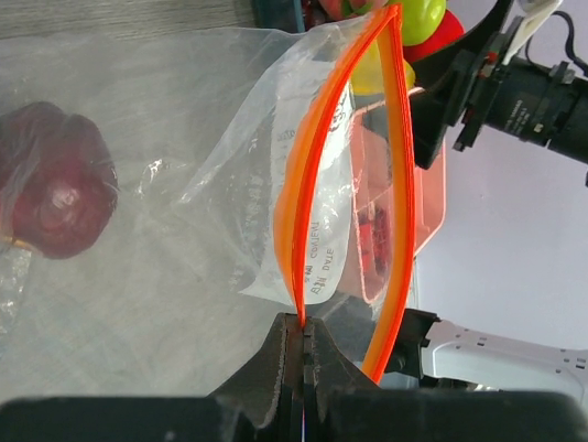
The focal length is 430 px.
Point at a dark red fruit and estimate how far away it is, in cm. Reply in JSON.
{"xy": [43, 190], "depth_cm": 27.7}
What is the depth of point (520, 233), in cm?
74.5
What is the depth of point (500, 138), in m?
0.687
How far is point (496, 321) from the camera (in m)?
0.854
